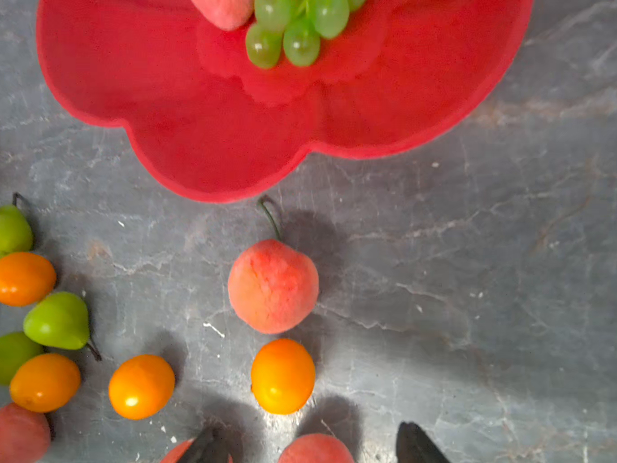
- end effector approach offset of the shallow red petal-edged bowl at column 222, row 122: 10.8 centimetres
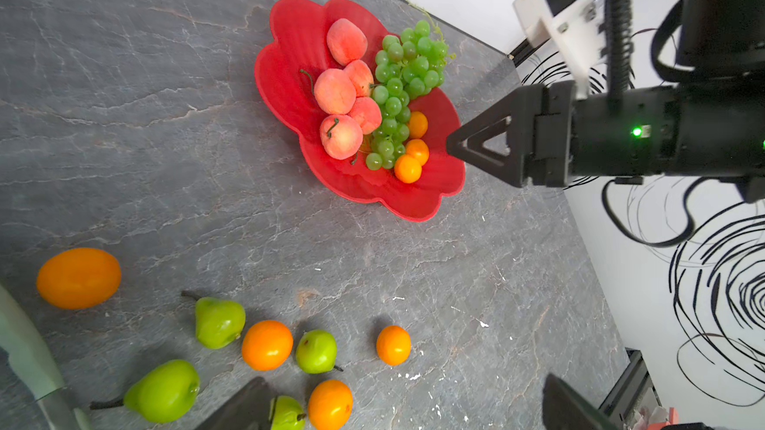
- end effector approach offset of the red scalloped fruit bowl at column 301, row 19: 28.8 centimetres
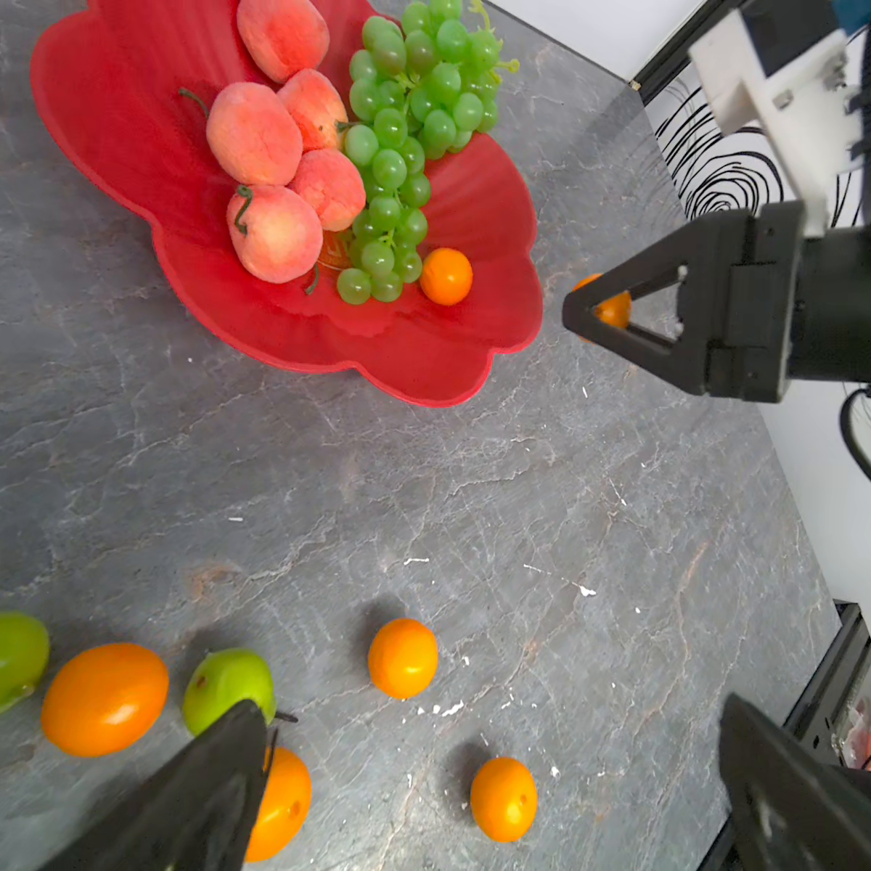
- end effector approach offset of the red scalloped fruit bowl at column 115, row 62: 18.5 centimetres
